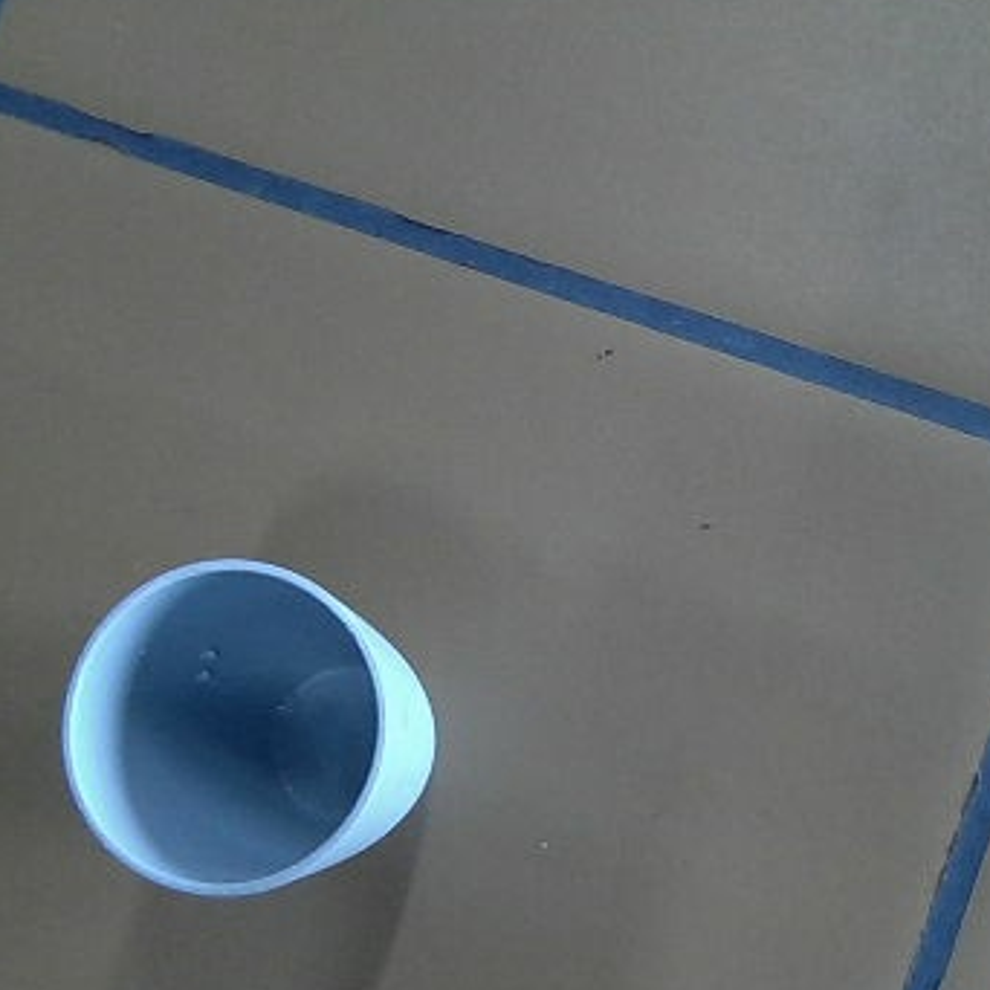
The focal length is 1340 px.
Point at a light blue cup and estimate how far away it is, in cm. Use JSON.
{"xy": [247, 730], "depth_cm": 41.0}
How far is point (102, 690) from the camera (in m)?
0.33
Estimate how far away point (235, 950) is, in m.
0.41
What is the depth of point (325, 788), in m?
0.41
